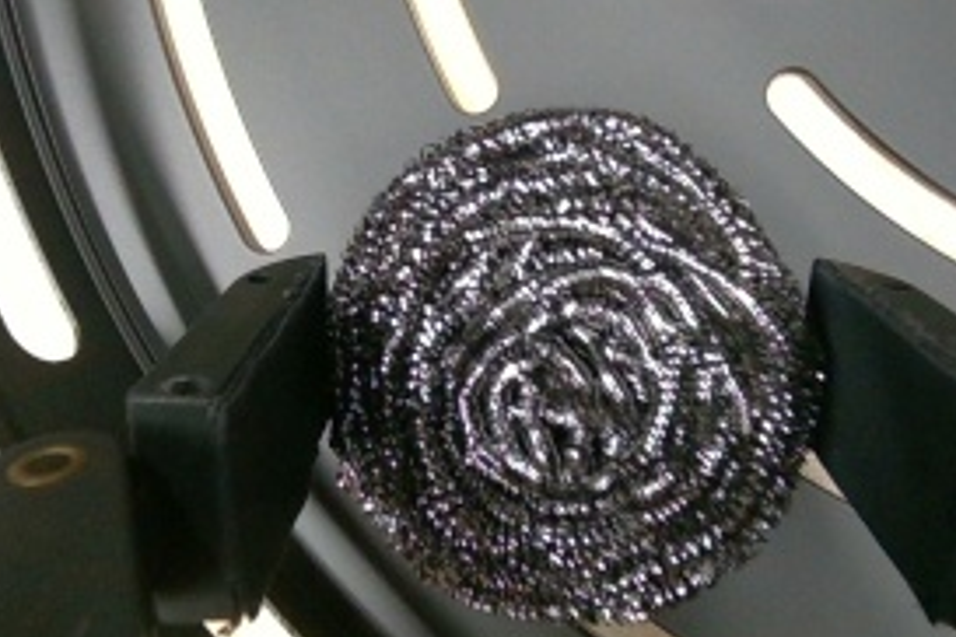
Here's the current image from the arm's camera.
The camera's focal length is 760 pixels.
Edge to edge, the round steel-wool scourer at x=579, y=369 spans 48 millimetres.
